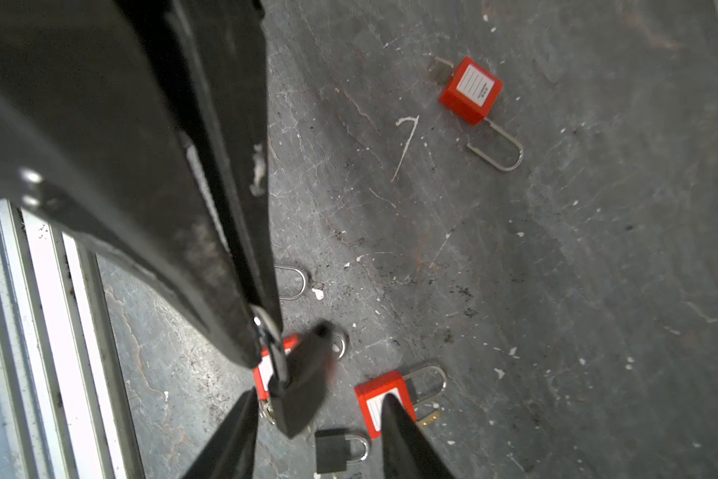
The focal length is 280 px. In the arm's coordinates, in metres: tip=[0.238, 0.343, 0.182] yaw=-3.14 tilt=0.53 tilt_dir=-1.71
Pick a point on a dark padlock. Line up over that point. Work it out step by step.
Dark padlock: at (296, 400)
Where the gripper would land: (316, 401)
Error right in the image ≈ -0.006 m
Error up in the image ≈ 0.002 m
Image right, in the arm's axes = (cos(yaw), sin(yaw)) = (cos(-3.14), sin(-3.14)) = (-1.000, -0.002)
Image up, in the arm's axes = (-sin(yaw), cos(yaw)) = (0.002, -1.000)
Move = error right × image right + error up × image up = -0.006 × (-1.000, -0.002) + 0.002 × (0.002, -1.000) = (0.006, -0.002) m
Target = tip + move = (0.238, 0.343) + (0.006, -0.002) = (0.244, 0.341) m
Length of the move = √(0.006² + (-0.002)²) = 0.006 m
Already lined up (within 0.02 m)? 0.006 < 0.02, so yes
